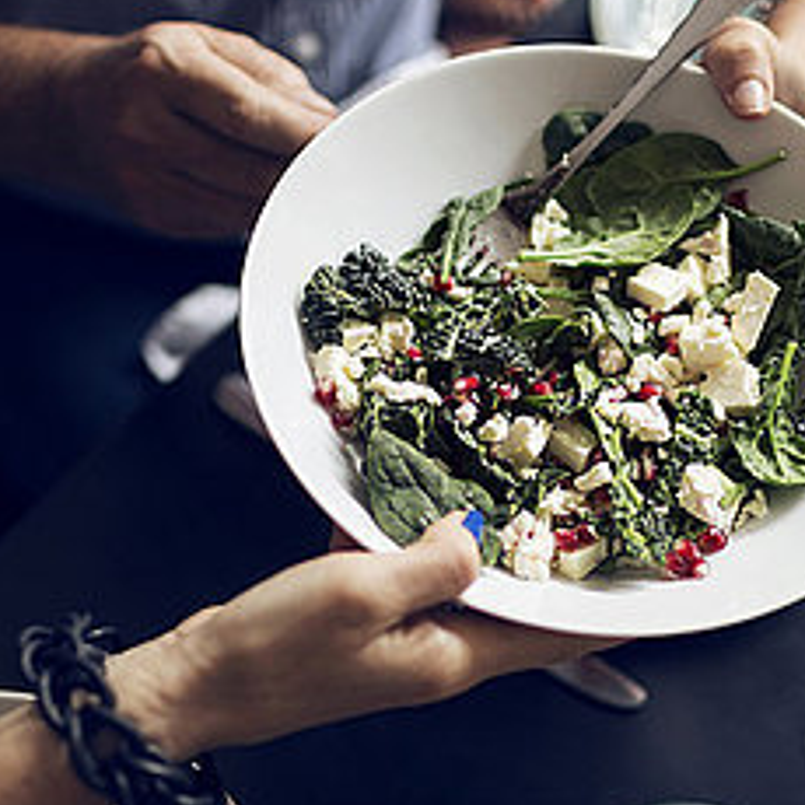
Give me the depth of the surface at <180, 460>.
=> 81.0cm
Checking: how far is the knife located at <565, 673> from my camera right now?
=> 77.0cm
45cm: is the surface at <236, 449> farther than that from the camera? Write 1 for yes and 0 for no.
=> 1
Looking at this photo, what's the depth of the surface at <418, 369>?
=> 69.4cm
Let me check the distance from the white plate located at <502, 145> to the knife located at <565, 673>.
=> 21.8cm
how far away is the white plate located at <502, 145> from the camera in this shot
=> 74.4cm
